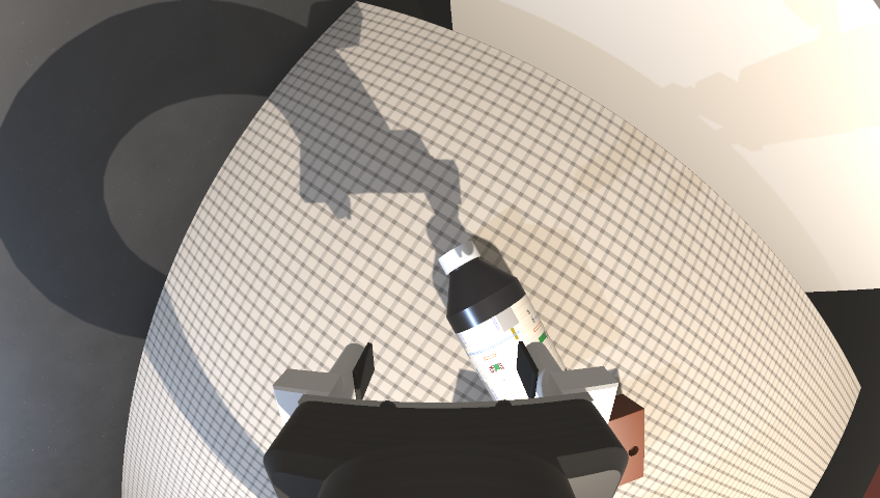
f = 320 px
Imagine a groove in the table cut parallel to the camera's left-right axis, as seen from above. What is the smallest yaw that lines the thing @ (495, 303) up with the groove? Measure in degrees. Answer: 61
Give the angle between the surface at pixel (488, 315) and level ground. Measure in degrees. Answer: 5
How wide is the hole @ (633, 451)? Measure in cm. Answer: 1.0
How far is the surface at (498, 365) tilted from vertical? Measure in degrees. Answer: 65
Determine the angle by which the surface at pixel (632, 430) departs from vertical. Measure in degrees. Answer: 90
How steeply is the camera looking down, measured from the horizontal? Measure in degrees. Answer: 82
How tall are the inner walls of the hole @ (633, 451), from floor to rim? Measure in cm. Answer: 0.6
